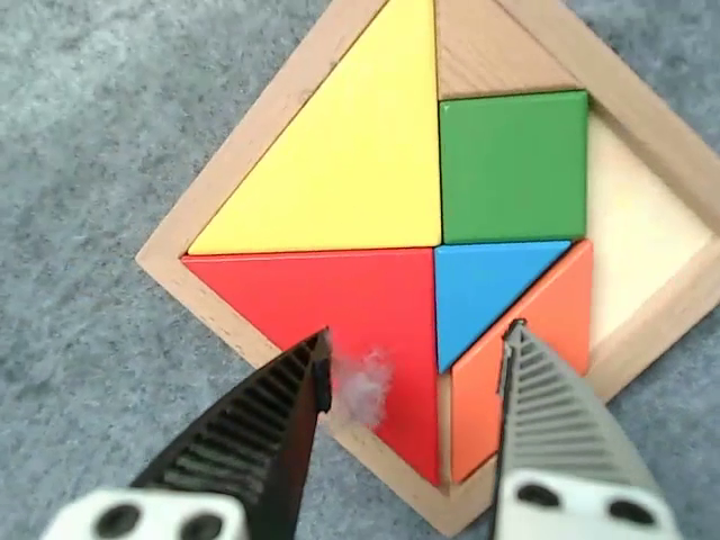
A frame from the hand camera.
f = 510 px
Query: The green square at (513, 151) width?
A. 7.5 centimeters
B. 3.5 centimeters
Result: B.
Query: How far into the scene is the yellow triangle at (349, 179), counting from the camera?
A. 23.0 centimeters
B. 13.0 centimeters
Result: B.
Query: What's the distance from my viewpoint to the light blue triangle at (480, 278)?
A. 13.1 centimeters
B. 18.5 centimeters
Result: A.
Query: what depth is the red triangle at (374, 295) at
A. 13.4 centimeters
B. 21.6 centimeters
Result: A.
